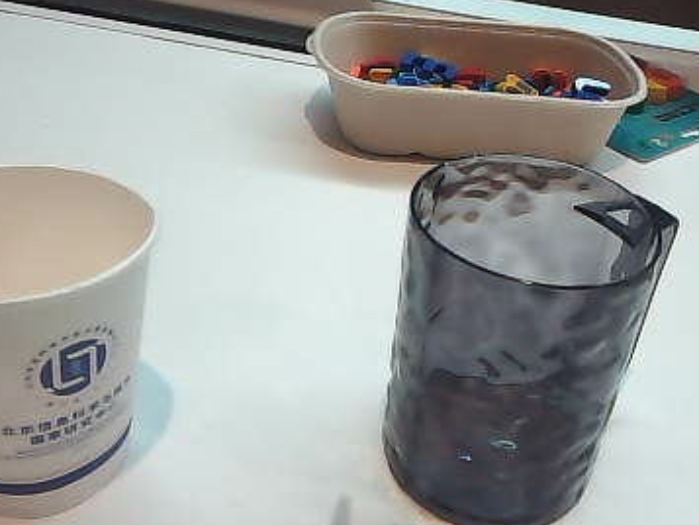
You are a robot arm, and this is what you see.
**The point at (239,108) vs the dark tumbler at (523,337), which is nearer the lens?**
dark tumbler at (523,337)

**Tell me the distance from the viewpoint to the point at (349,441). Report lengths in cm.**
31.1

**Kindly provide the distance between the point at (312,132) and the dark tumbler at (523,337). Report lengths in cm.**
28.8

**please estimate depth for the point at (96,422)
Report lengths in cm.**
27.0

**Between the point at (224,167) and the point at (30,490), which is at greater depth?**
point at (224,167)

